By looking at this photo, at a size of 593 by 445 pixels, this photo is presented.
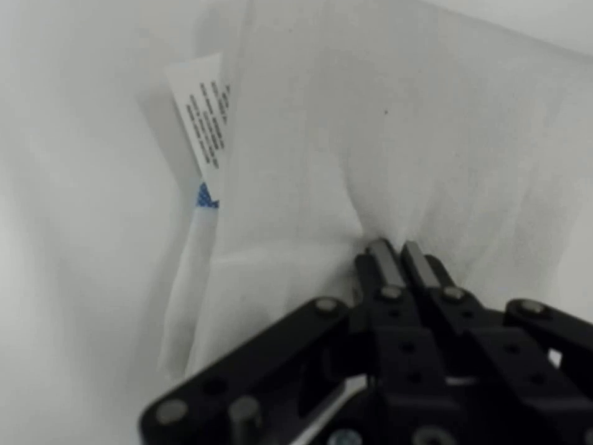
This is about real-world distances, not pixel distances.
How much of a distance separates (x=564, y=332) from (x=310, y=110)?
107 millimetres

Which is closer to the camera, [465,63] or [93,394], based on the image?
[465,63]

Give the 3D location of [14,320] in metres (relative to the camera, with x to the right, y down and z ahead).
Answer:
(-0.118, 0.041, 0.195)

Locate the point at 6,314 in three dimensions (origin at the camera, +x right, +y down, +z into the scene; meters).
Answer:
(-0.121, 0.039, 0.195)

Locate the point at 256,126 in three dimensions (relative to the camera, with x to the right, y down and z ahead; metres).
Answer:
(-0.015, -0.035, 0.167)

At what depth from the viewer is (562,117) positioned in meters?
0.171

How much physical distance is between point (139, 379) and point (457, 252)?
147 millimetres

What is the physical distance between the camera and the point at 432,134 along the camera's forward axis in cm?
16.7

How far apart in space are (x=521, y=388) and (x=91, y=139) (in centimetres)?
17.5

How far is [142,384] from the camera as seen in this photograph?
0.205m

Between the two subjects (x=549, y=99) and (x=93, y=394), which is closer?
(x=549, y=99)

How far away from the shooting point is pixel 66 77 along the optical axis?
0.184 m

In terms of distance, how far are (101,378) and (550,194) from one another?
20.4 cm

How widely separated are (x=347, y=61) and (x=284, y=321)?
3.85 inches

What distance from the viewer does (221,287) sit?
17.1 centimetres

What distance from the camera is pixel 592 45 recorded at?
0.658ft

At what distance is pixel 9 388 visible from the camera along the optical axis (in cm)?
19.9

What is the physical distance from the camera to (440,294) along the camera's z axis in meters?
0.129

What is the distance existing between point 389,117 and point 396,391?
10.9 cm

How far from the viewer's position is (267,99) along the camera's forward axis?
0.165 m

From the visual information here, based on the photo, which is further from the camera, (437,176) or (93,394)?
(93,394)
